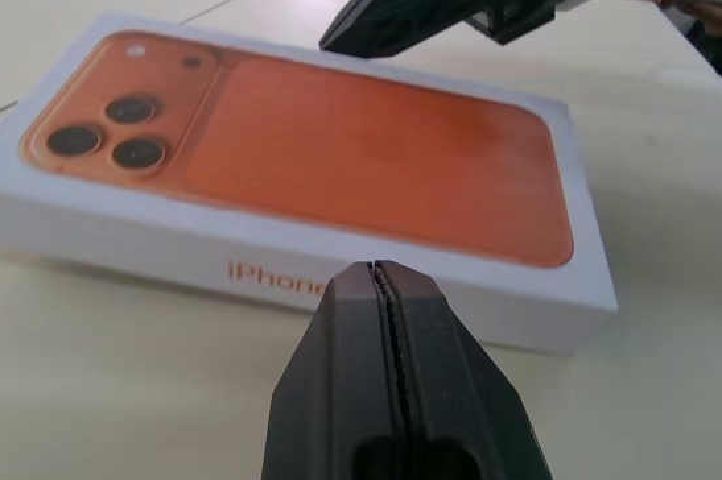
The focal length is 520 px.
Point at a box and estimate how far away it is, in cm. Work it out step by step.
Pixel: (211, 161)
Endpoints: (4, 122), (598, 234)
Size in pixels = √((598 − 4)² + (234 − 122)²) = 604 px
Physical size ≈ 18.4 cm
Distance from the camera = focal length × physical size / size in pixels = 520 × 18.4 / 604 = 15.8 cm
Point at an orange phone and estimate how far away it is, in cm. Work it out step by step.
Pixel: (194, 121)
Endpoints: (56, 94), (562, 193)
Size in pixels = √((562 − 56)² + (193 − 94)²) = 516 px
Physical size ≈ 16.6 cm
Distance from the camera = focal length × physical size / size in pixels = 520 × 16.6 / 516 = 16.7 cm
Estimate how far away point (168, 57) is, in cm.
18.6
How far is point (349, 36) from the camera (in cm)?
21.1
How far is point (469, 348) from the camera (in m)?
0.068
